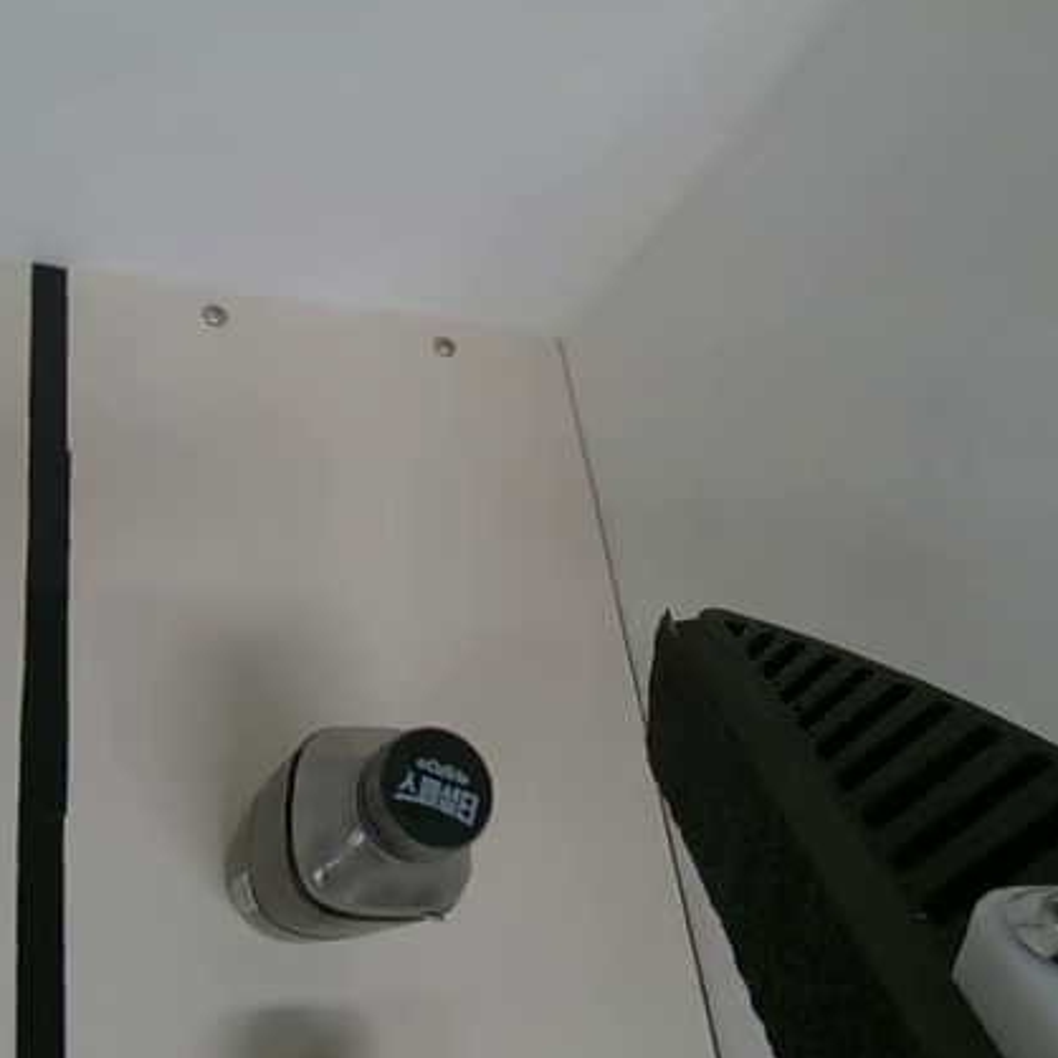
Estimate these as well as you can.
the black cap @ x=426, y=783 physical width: 4.2 cm
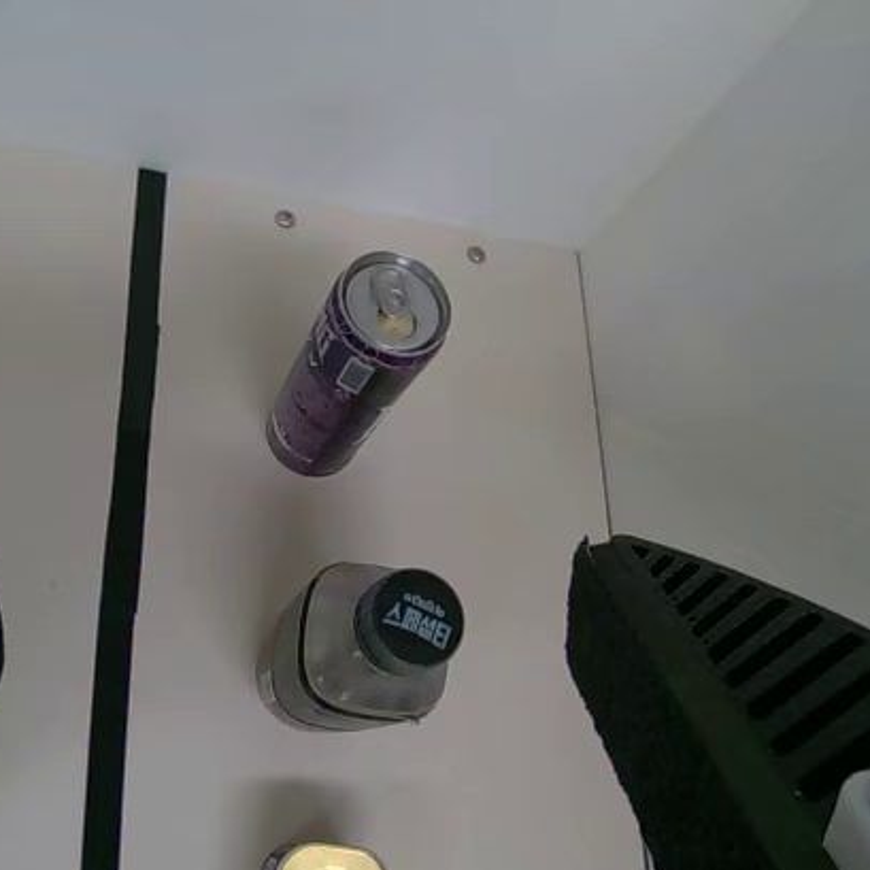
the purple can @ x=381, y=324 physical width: 5.3 cm
